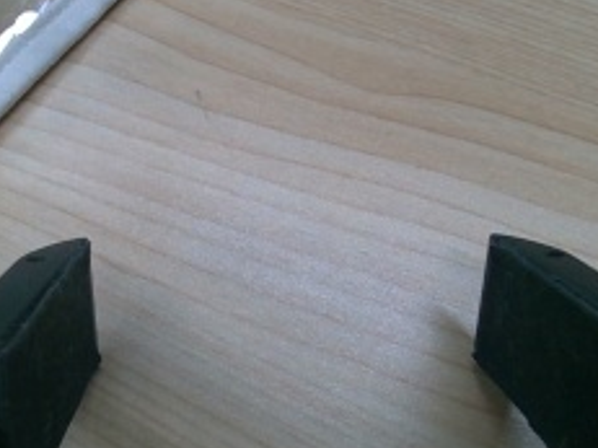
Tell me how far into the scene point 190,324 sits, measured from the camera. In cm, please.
roughly 10.6 cm
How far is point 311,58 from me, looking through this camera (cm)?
roughly 14.6 cm
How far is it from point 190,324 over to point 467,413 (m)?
roughly 0.053 m
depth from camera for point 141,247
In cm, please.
roughly 11.4 cm
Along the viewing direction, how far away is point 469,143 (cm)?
roughly 13.7 cm
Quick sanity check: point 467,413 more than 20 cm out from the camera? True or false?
false
